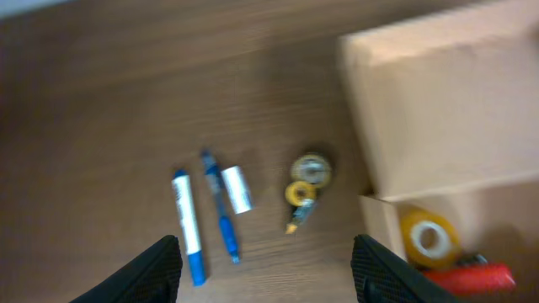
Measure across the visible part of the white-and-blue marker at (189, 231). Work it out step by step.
Actual span ≈ 14.1 cm
Opposite edges: (179, 170), (199, 285)
Apparent span = √((199 − 179)² + (285 − 170)²) = 117 px
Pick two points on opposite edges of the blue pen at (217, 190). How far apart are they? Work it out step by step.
Actual span ≈ 14.3 cm
Opposite edges: (206, 150), (237, 262)
Apparent span = √((237 − 206)² + (262 − 150)²) = 116 px
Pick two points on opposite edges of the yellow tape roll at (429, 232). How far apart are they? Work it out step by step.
Actual span ≈ 5.9 cm
Opposite edges: (423, 211), (438, 268)
Apparent span = √((438 − 423)² + (268 − 211)²) = 59 px
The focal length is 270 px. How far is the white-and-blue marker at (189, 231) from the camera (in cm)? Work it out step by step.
Distance = focal length × actual span / apparent span = 270 × 14.1 / 117 = 32.5 cm
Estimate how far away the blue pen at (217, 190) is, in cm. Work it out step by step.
Distance = focal length × actual span / apparent span = 270 × 14.3 / 116 = 33.3 cm
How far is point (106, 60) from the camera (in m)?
0.39
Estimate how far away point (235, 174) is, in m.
0.31
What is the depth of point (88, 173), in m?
0.38
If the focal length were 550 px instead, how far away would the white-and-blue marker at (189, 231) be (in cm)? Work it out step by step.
Distance = focal length × actual span / apparent span = 550 × 14.1 / 117 = 66.3 cm
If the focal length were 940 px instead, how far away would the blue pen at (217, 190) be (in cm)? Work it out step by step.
Distance = focal length × actual span / apparent span = 940 × 14.3 / 116 = 115.9 cm
